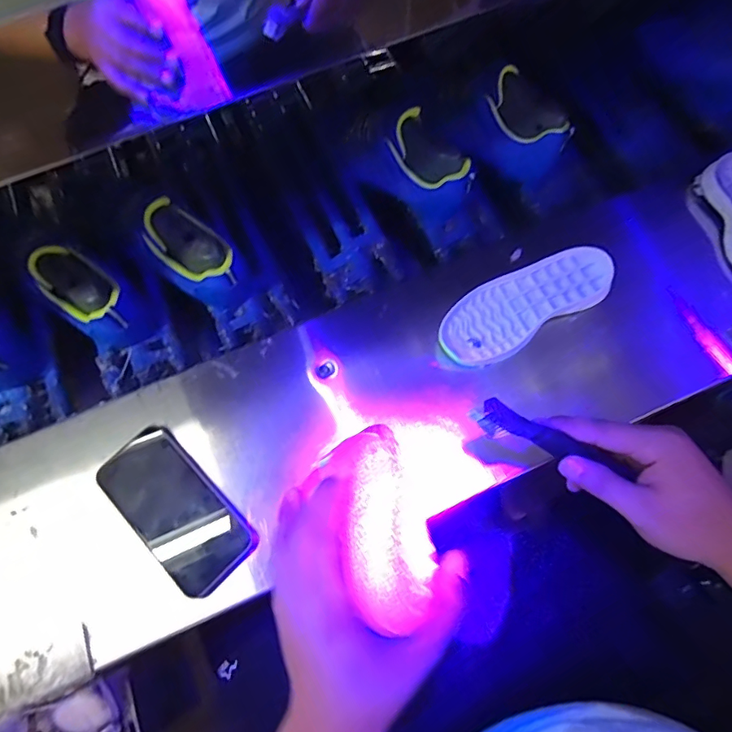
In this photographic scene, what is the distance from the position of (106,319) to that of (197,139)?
0.32 m

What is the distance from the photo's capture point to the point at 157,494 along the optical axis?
1.605ft

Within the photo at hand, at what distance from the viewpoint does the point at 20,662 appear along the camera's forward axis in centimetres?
45.3

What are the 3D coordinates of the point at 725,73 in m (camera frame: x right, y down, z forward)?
(0.518, -0.422, 0.724)

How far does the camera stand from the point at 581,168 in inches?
26.43

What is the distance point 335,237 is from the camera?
0.64m

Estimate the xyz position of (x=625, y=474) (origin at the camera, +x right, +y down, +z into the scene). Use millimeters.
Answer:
(184, 77, 357)

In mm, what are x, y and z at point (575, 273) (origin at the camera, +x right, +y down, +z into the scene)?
(232, -102, 557)

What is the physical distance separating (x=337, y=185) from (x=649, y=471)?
0.50 m

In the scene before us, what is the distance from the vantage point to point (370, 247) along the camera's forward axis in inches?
24.96

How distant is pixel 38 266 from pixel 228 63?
0.41 metres

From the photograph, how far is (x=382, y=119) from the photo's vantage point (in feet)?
1.97

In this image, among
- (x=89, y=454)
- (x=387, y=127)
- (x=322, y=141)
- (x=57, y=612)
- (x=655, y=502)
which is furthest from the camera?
(x=322, y=141)

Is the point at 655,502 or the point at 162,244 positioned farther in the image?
the point at 162,244

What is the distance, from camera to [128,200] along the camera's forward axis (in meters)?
0.66

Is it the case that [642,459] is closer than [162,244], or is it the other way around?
[642,459]

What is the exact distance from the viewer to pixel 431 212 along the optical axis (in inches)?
24.47

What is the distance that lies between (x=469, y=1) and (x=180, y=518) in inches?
33.05

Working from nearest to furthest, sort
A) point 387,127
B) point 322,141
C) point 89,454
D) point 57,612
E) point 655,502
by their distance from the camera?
point 655,502 → point 57,612 → point 89,454 → point 387,127 → point 322,141

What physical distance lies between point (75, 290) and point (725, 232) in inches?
28.45

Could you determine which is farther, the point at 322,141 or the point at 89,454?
the point at 322,141

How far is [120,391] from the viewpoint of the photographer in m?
0.59

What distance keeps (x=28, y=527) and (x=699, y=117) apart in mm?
1029
